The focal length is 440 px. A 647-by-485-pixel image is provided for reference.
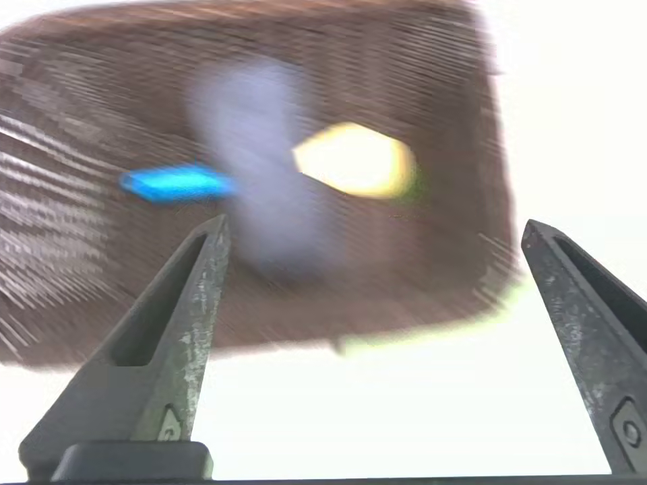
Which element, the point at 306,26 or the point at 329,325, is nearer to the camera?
the point at 329,325

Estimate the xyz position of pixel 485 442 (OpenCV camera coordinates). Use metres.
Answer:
(0.108, 0.132, 0.281)

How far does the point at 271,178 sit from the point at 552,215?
0.214m

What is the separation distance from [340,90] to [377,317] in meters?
0.189

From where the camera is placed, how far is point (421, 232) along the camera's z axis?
1.017ft

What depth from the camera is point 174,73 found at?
305 millimetres

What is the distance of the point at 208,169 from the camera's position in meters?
0.337

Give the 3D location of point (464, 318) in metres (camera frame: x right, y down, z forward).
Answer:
(0.070, 0.037, 0.212)

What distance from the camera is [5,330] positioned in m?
0.230

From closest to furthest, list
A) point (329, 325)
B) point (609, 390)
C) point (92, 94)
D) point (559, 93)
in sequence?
point (609, 390) < point (329, 325) < point (92, 94) < point (559, 93)

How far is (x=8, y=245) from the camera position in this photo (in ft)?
0.865

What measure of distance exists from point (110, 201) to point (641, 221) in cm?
40.0

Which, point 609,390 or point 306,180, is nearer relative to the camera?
point 609,390

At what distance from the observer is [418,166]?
0.318 m

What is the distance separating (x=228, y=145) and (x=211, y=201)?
0.147 ft

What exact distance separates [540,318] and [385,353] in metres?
0.112

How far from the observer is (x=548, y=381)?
0.286 metres

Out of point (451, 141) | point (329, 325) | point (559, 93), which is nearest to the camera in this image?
point (329, 325)

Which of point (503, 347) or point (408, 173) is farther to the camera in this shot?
point (408, 173)

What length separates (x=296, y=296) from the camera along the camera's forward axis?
12.31 inches

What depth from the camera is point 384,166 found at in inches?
12.96

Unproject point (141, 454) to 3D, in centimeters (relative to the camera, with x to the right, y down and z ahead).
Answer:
(-2.4, 2.9, 5.9)

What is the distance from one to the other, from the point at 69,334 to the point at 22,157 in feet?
0.420
